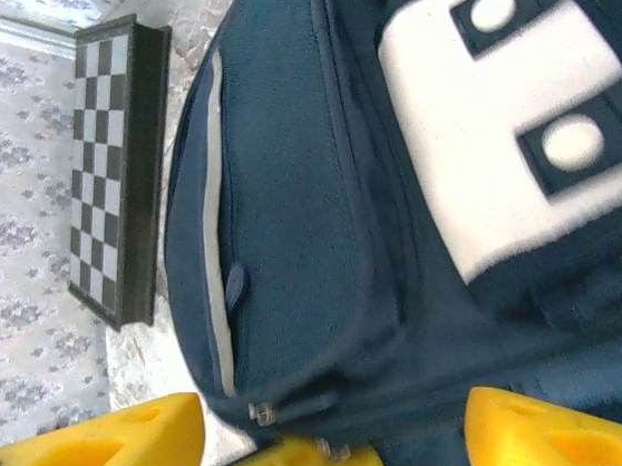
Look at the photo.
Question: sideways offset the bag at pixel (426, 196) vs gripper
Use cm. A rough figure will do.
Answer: Right by 3 cm.

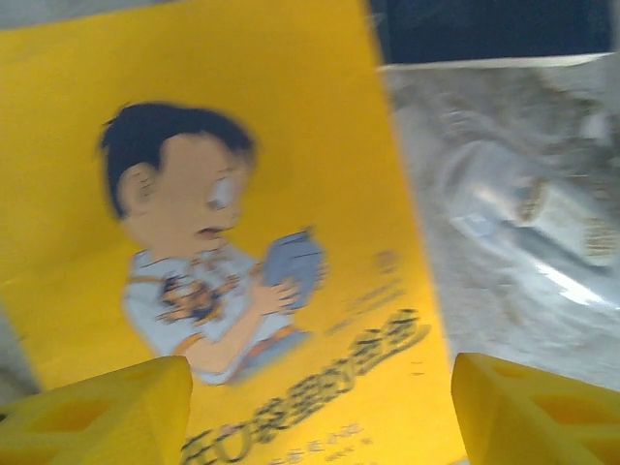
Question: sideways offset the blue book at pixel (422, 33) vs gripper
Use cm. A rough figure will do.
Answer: Right by 4 cm.

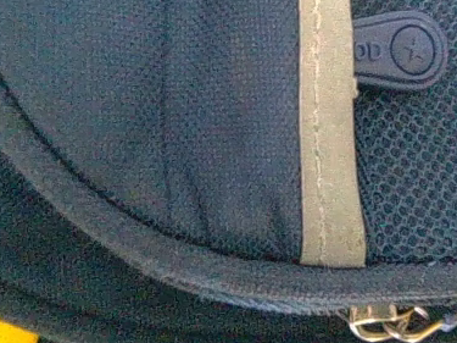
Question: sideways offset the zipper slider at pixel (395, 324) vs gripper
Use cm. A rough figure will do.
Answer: Right by 2 cm.

